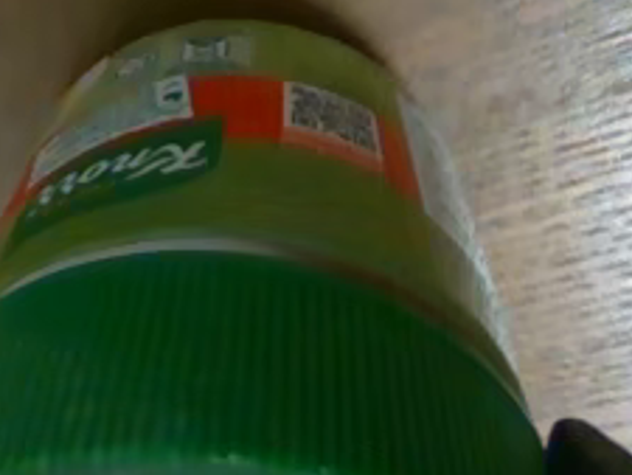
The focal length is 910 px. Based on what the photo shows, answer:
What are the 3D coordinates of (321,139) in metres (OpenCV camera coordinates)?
(0.000, -0.011, 0.104)

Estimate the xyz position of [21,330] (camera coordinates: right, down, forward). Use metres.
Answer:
(-0.027, 0.008, 0.081)

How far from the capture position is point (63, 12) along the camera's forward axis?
0.133m

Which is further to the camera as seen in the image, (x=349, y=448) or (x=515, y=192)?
(x=515, y=192)

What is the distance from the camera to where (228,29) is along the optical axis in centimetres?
12.4

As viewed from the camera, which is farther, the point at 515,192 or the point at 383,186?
the point at 515,192

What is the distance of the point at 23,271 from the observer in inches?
3.49

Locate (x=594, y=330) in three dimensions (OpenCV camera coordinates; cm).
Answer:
(4.8, 1.6, 16.9)

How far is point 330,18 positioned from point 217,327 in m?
0.070

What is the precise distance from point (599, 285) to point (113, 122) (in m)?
0.094

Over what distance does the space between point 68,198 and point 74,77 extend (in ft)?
0.161

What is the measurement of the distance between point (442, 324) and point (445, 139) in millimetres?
60

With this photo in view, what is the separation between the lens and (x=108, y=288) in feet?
0.269

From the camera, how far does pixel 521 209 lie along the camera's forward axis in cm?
15.5

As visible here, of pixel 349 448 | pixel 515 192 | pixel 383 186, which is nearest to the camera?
pixel 349 448

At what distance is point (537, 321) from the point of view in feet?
0.551

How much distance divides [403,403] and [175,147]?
37 mm

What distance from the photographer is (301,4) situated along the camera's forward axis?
0.438 ft

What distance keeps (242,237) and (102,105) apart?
3.6cm

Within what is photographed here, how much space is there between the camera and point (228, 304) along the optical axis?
0.264ft

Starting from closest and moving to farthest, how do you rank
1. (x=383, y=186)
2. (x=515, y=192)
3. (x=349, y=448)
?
(x=349, y=448) < (x=383, y=186) < (x=515, y=192)

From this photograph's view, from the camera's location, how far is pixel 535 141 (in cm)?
14.8
